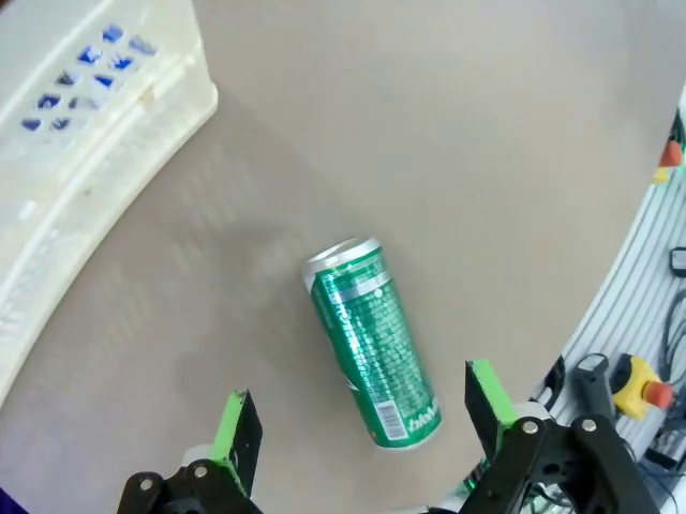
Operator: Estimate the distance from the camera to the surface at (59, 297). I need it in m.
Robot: Depth: 0.209m.
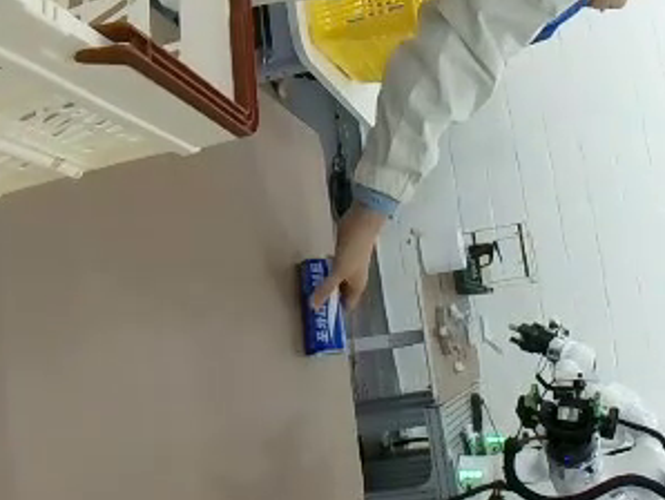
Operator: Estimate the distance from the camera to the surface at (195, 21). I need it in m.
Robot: Depth: 0.487m.
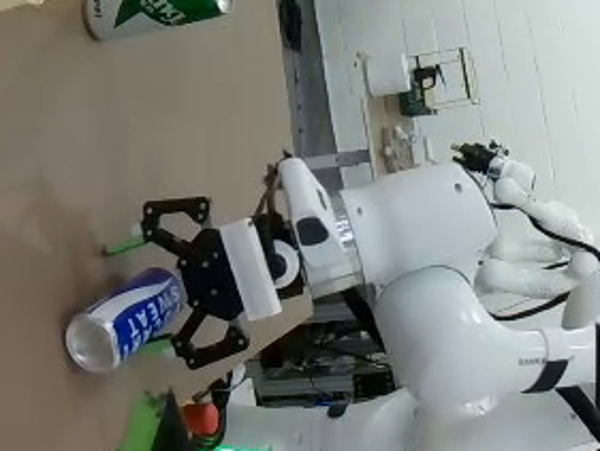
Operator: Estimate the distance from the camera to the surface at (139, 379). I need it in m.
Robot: Depth: 0.713m.
